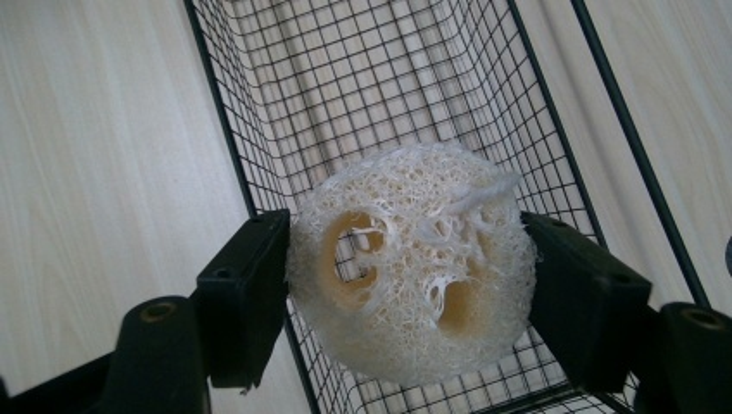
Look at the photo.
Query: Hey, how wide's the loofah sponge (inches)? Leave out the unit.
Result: 2.3
